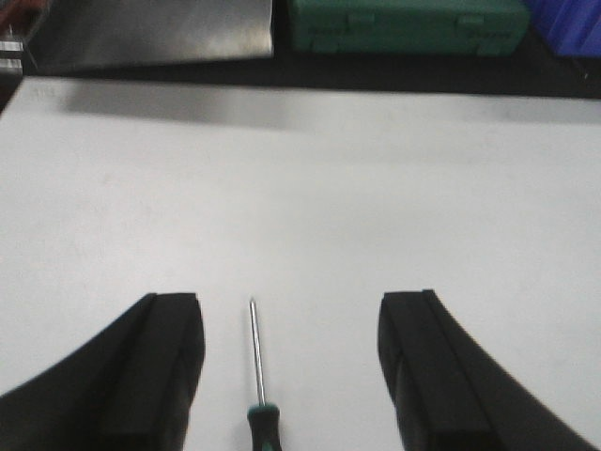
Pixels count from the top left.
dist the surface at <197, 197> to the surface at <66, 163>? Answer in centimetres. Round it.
16 centimetres
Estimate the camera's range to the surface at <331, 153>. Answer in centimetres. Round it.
59 centimetres
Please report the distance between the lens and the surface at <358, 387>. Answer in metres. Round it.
0.40 metres
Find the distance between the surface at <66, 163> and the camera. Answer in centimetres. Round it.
55 centimetres
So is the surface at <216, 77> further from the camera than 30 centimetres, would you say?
Yes
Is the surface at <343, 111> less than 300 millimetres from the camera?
No
